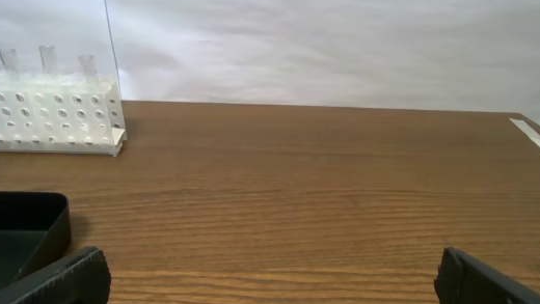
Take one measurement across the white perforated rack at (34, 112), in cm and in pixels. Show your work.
True span ≈ 9.7 cm
Opposite edges: (35, 150), (36, 74)
Apparent span = √((36 − 35)² + (150 − 74)²) = 76 px
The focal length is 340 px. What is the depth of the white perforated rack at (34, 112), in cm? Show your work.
Distance from the camera = focal length × true span / apparent span = 340 × 9.7 / 76 = 43.4 cm
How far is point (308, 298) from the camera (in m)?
0.287
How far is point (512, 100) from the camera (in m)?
0.659
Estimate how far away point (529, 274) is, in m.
0.325
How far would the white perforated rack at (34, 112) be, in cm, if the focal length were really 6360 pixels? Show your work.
Distance from the camera = focal length × true span / apparent span = 6360 × 9.7 / 76 = 811.7 cm
